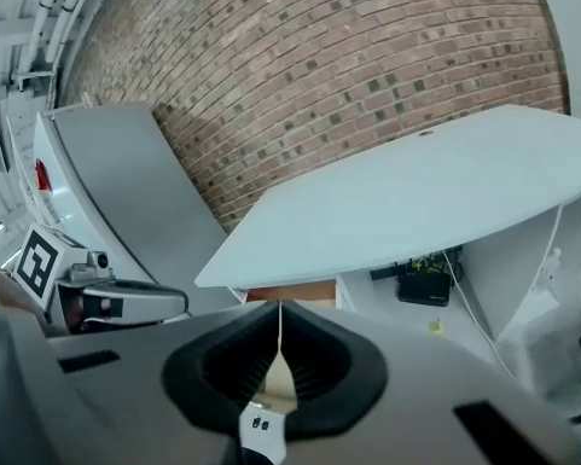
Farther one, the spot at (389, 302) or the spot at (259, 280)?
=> spot at (389, 302)
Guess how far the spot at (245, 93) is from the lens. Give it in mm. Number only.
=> 653
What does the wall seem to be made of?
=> Brick
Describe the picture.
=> A tilted wide-angle view from a gripper shows a pale desk with an open drawer in front of a brick wall, with a black-and-white square marker on a device at the left.
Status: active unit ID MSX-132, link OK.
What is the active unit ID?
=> MSX-132
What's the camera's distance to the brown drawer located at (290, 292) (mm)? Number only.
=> 506
